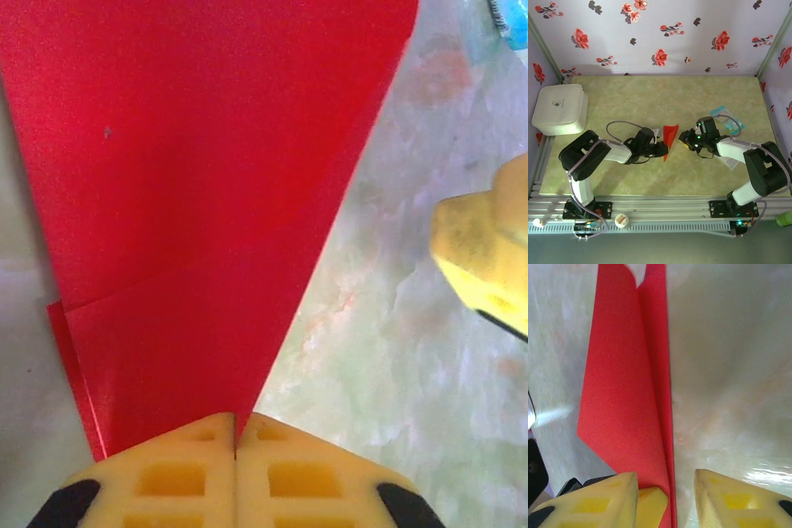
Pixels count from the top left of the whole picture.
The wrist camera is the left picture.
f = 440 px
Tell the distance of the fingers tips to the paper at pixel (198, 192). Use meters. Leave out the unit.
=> 0.048
